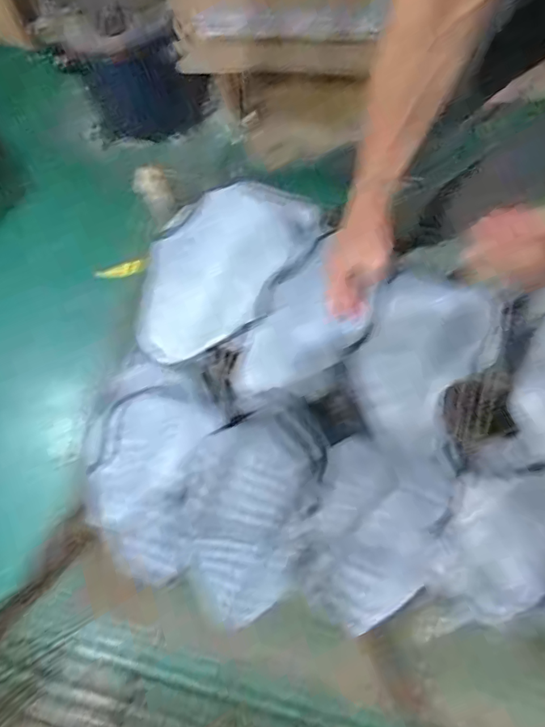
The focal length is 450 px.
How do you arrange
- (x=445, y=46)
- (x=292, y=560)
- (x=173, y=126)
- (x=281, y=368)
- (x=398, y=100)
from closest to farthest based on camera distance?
(x=445, y=46), (x=398, y=100), (x=281, y=368), (x=292, y=560), (x=173, y=126)

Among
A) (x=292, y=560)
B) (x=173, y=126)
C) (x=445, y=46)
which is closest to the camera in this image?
(x=445, y=46)

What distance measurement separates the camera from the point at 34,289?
1218 millimetres

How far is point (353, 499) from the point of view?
0.728 meters

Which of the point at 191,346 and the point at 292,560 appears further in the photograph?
the point at 292,560

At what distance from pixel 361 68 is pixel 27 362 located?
1199 millimetres

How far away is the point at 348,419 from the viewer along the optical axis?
748mm

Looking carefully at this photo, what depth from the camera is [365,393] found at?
71.1cm

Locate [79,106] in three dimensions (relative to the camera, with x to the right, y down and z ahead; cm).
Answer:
(-57.5, -76.5, 115.4)

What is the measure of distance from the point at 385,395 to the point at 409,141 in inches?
15.40

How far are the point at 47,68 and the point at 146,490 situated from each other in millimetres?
1207

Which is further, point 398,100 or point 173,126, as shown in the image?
point 173,126

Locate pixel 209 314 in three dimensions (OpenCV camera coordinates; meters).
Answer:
(-0.102, -0.082, 0.699)

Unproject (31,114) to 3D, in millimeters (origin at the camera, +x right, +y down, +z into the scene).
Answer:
(-690, -707, 1094)

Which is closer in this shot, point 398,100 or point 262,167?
point 398,100

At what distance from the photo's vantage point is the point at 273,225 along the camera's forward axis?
2.265 ft

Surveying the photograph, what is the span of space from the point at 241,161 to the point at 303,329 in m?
0.747

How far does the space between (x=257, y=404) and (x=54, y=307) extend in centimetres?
83.1

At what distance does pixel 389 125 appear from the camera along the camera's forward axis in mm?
421

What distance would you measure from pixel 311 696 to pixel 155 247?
83.4 centimetres

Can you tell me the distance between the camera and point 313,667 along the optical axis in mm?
980

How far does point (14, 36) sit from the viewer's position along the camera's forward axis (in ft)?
4.238

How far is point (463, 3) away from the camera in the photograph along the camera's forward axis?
311mm
